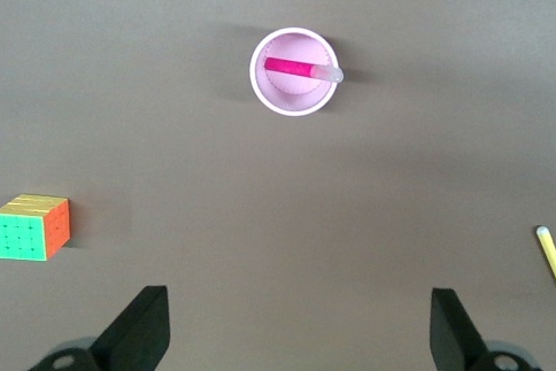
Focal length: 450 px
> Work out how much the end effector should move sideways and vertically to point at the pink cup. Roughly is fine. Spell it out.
thirty-five millimetres to the left, then eighty-seven millimetres up
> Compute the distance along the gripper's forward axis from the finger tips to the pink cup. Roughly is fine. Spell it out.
three hundred eighty-four millimetres
